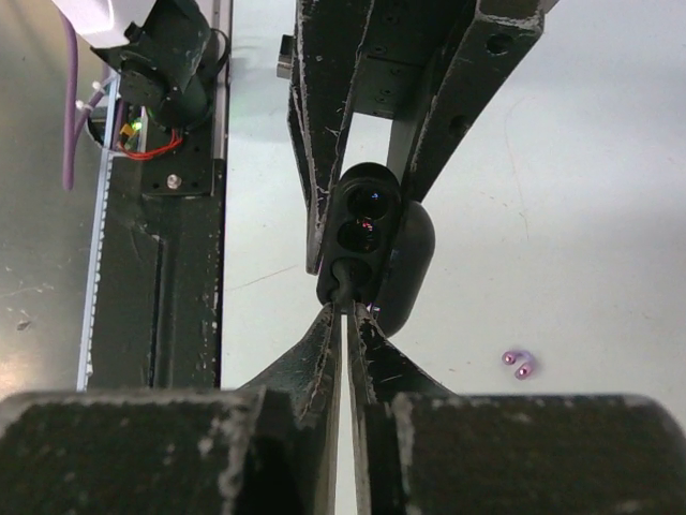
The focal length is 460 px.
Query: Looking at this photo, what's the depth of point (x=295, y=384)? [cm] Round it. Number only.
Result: 8
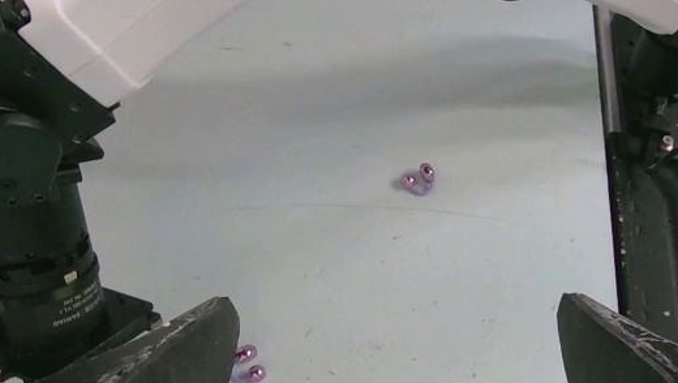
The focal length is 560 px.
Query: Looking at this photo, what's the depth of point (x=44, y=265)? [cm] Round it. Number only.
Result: 29
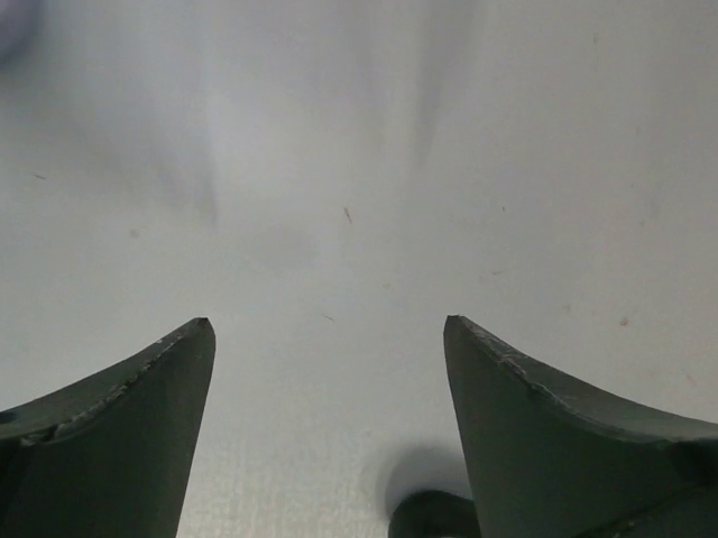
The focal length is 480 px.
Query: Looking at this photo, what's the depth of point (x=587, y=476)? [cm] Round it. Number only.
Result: 7
